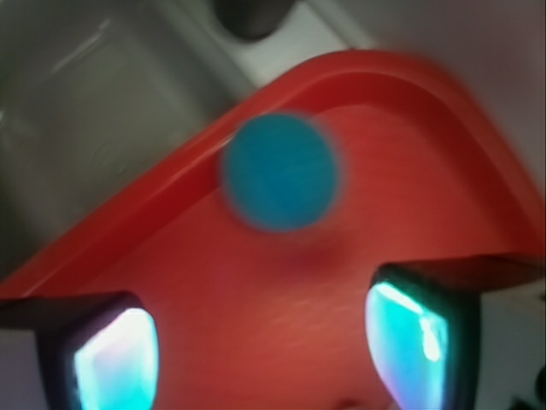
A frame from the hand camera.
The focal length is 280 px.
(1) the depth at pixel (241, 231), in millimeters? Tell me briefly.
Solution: Pixel (241, 231) is at a depth of 126 millimeters.
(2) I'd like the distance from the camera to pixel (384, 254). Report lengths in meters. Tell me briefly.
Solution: Pixel (384, 254) has a depth from the camera of 0.128 meters.
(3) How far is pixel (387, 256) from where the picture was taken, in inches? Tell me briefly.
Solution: The distance from the camera to pixel (387, 256) is 5.0 inches.
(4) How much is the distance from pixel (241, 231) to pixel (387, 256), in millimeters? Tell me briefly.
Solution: From pixel (241, 231) to pixel (387, 256) it is 68 millimeters.
